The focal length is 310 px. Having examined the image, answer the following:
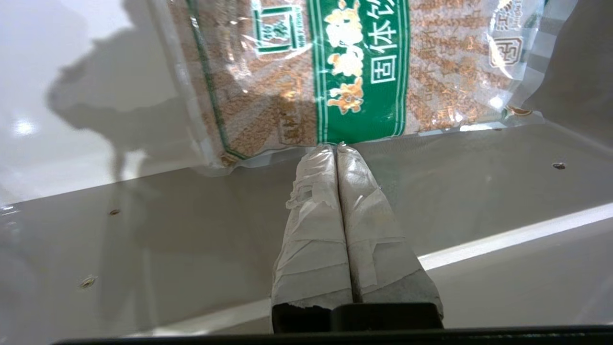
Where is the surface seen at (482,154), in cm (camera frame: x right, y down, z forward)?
(14.6, -1.6, 25.1)

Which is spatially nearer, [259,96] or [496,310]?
[496,310]

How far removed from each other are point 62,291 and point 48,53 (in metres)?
0.156

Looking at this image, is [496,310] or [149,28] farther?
[149,28]

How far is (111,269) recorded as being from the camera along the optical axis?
193mm

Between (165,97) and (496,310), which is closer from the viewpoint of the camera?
(496,310)

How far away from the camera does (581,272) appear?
0.563 ft

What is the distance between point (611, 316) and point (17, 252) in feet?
1.173

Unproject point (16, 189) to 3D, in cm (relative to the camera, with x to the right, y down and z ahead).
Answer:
(-22.7, 1.3, 24.2)

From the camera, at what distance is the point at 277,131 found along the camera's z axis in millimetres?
230

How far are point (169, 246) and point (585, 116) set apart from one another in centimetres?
33.4

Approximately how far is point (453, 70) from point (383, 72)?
6.1 centimetres

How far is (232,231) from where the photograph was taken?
210mm

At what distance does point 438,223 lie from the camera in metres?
0.201

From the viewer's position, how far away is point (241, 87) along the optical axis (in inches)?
8.29

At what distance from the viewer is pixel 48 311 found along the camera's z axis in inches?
6.88

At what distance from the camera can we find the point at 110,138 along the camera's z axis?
245mm

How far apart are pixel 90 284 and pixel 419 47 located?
0.264 meters

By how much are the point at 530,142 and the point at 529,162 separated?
0.101 ft

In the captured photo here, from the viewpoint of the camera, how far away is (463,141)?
0.267 metres

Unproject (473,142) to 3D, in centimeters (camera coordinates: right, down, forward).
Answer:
(14.6, -2.7, 26.6)
